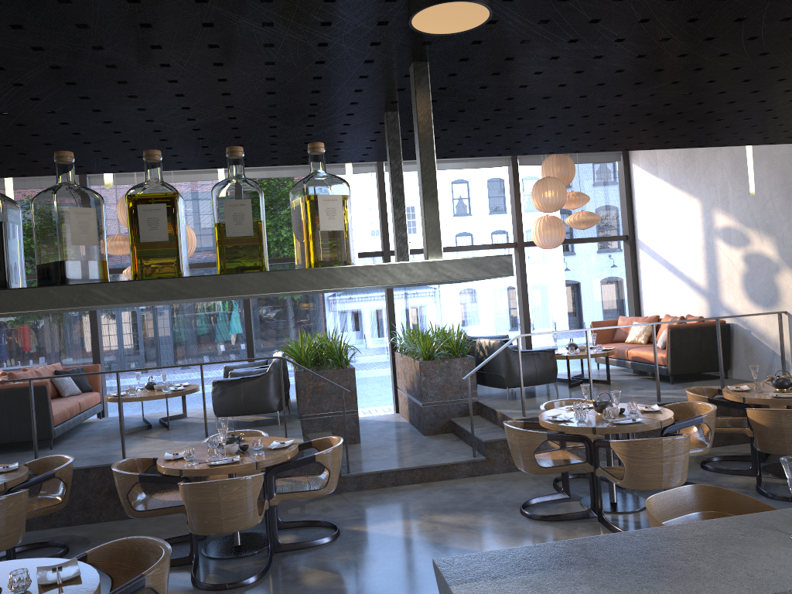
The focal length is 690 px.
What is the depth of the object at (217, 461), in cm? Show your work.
Edge pixels: (198, 463), (240, 457)
Real span ≈ 31.0 cm
Apparent span = √((240 − 198)² + (463 − 457)²) = 42 px
Distance = focal length × real span ÷ apparent span = 690 × 31.0 ÷ 42 = 509.3 cm
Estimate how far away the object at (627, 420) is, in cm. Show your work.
Edge pixels: (608, 421), (642, 419)
Real span ≈ 27.2 cm
Apparent span = √((642 − 608)² + (421 − 419)²) = 34 px
Distance = focal length × real span ÷ apparent span = 690 × 27.2 ÷ 34 = 552.0 cm
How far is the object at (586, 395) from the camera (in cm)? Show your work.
Edge pixels: (584, 383), (589, 408)
Real span ≈ 22.3 cm
Apparent span = √((589 − 584)² + (408 − 383)²) = 25 px
Distance = focal length × real span ÷ apparent span = 690 × 22.3 ÷ 25 = 615.5 cm
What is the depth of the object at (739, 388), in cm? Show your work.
Edge pixels: (728, 388), (750, 388)
Real span ≈ 21.4 cm
Apparent span = 750 − 728 = 22 px
Distance = focal length × real span ÷ apparent span = 690 × 21.4 ÷ 22 = 671.2 cm
